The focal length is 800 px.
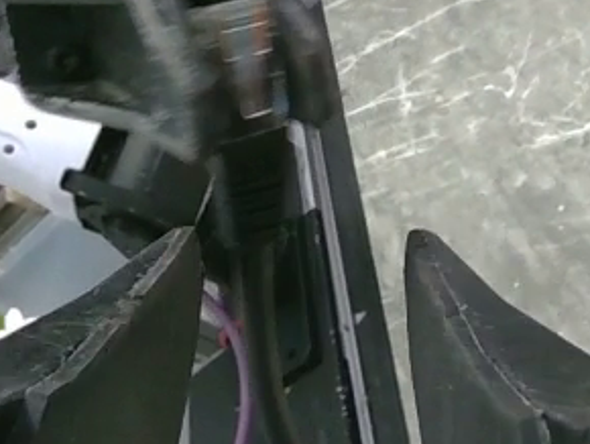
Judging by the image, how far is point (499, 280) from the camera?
16.05 inches

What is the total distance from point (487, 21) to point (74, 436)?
1.574 feet

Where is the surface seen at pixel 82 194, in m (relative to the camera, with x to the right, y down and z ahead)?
(-0.116, -0.016, 0.442)

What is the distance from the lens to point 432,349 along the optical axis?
0.09 m

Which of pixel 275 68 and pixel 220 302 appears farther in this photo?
pixel 220 302

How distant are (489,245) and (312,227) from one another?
0.15m

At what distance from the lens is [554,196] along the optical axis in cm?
40.5

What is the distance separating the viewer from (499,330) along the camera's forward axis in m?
0.09

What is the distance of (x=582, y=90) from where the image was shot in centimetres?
42.1

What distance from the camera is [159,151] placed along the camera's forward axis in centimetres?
45.8

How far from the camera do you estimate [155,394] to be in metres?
0.10

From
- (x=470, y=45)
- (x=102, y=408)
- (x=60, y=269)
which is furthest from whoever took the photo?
(x=60, y=269)

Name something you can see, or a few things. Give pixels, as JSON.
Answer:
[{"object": "black cable", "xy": [265, 273]}]

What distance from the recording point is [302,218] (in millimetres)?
551

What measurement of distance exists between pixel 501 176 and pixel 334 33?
25.6 centimetres

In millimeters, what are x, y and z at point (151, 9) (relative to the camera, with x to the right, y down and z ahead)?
(-23, -34, 125)

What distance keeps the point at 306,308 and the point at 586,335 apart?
0.612ft

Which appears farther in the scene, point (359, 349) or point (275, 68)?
point (359, 349)
